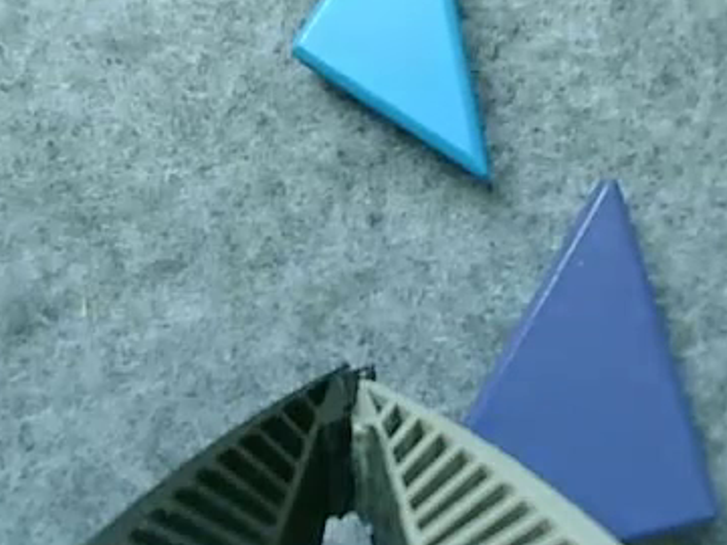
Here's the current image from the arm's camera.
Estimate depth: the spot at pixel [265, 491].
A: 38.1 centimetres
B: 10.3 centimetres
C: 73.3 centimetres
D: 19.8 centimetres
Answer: B
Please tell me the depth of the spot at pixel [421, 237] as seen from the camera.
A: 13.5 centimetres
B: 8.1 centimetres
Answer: A
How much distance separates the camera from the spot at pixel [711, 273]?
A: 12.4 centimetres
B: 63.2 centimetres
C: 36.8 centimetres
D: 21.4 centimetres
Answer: A
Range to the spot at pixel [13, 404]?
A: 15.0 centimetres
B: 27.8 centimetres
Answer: A
